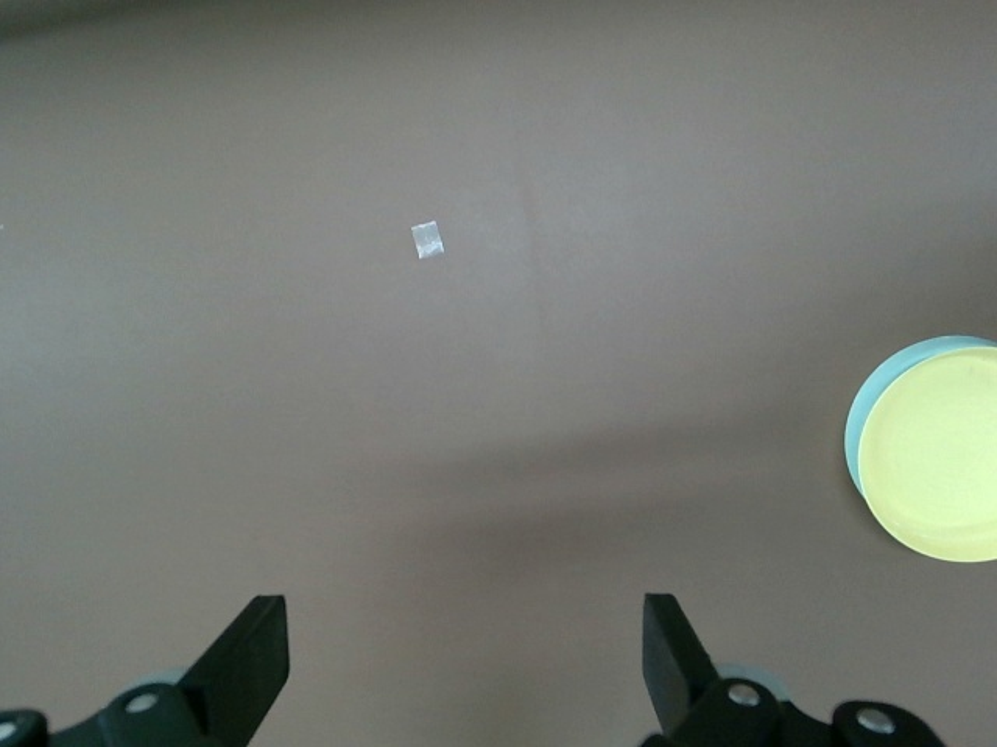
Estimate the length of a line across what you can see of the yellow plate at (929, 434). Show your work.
Actual size ≈ 17.2 cm
Edge pixels: (927, 360), (927, 554)
Size in the image = 554 − 360 = 194 px
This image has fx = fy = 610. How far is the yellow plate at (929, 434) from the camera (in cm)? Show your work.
Depth = focal length × actual size / size in the image = 610 × 17.2 / 194 = 54.1 cm
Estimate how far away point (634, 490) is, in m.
0.557
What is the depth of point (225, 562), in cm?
59.6
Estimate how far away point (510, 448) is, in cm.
56.1
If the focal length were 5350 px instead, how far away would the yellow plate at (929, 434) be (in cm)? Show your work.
Depth = focal length × actual size / size in the image = 5350 × 17.2 / 194 = 474.3 cm
